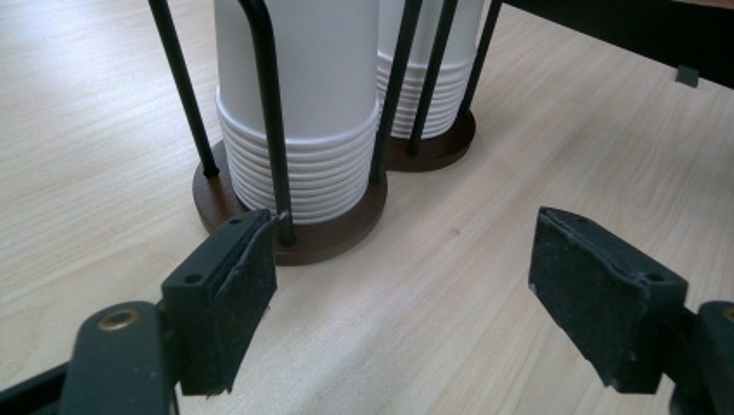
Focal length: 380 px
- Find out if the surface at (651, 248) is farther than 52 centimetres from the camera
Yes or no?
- No.
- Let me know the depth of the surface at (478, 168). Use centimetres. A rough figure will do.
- Roughly 26 centimetres.
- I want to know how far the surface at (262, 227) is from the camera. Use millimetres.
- 93 millimetres or so.
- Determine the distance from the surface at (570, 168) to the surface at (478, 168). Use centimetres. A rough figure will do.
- Looks like 7 centimetres.
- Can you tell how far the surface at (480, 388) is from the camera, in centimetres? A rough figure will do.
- 16 centimetres.
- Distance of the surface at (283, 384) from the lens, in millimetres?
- Close to 148 millimetres.
